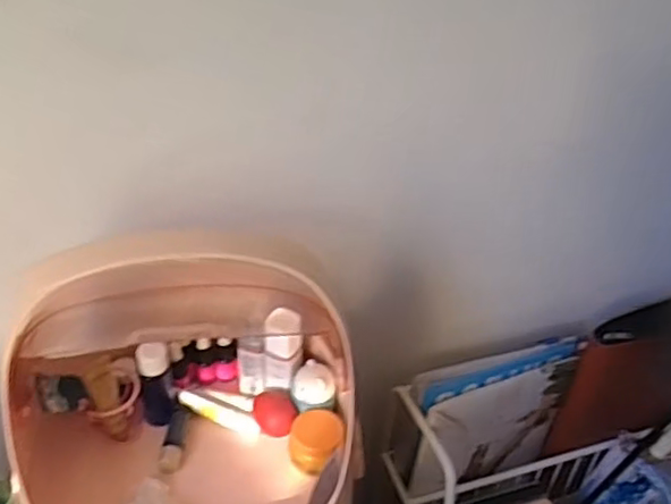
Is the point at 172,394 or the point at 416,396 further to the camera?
the point at 416,396

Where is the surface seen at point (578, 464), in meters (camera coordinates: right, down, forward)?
(0.341, 0.298, 0.998)

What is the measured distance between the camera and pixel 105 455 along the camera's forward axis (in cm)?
69.0

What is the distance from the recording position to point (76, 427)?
0.686m

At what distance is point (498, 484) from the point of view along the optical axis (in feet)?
3.108

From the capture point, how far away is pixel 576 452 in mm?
990

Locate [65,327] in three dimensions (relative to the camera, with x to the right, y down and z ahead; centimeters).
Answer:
(-23.6, 6.6, 62.2)

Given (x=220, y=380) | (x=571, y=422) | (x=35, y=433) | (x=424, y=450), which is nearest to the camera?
(x=35, y=433)

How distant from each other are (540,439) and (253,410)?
45.2 centimetres

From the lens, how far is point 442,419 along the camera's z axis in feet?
2.685

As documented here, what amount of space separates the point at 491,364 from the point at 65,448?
0.485m

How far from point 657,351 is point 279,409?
0.455 meters

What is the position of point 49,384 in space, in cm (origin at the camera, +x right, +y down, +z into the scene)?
(-25.2, 11.6, 62.6)

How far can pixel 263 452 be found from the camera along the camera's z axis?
0.704 metres

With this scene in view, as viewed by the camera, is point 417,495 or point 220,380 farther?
point 417,495

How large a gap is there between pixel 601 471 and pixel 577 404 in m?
0.126

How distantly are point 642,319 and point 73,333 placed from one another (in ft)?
2.077

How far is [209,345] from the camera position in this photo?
29.15 inches

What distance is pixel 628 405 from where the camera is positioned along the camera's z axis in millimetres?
927

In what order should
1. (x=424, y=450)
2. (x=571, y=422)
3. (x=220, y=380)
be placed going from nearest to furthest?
(x=220, y=380), (x=424, y=450), (x=571, y=422)

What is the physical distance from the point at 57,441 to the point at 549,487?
666mm

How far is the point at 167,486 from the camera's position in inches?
25.74
